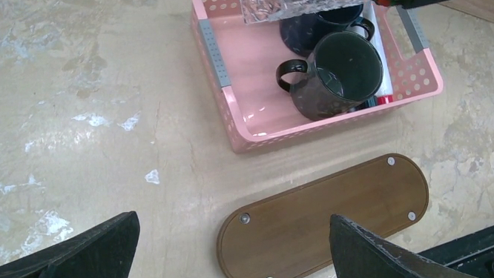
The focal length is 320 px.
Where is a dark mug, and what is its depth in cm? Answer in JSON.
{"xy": [340, 76], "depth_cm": 38.9}
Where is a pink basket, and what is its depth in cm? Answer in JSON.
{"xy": [243, 50], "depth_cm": 44.1}
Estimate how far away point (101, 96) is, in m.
0.38
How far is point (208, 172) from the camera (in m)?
0.39
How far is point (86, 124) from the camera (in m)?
0.36
